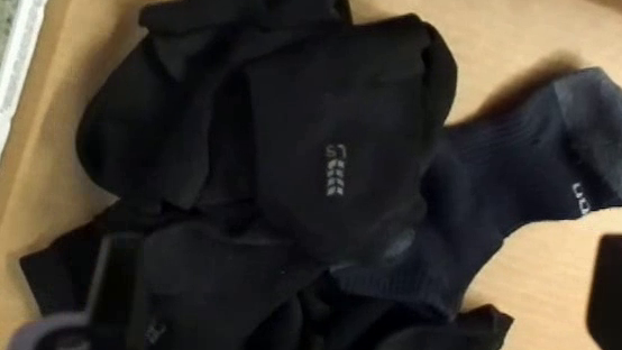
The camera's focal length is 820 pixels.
(1) How far is the socks seen at (345, 150) from where the picture was taken in inches?
Solution: 15.0in.
(2) Is it more than 8in from the camera to the surface at (344, 135)? True or false?
Solution: True.
(3) If you measured from the camera, would the surface at (555, 331) or the surface at (162, 102) be closer?
Solution: The surface at (162, 102).
(4) how far away is the surface at (549, 106) from the camera in this shot
Use inches.
Solution: 16.6in.
(5) Could you estimate how far the surface at (609, 209) is from the camera in inches?
Solution: 17.6in.
(6) In this picture, how far from the camera is the surface at (149, 204) in inches?
Solution: 15.2in.
(7) Roughly how far is the surface at (344, 135) from the socks seen at (345, 150) in the actual scene in inches?
Solution: 0.3in.
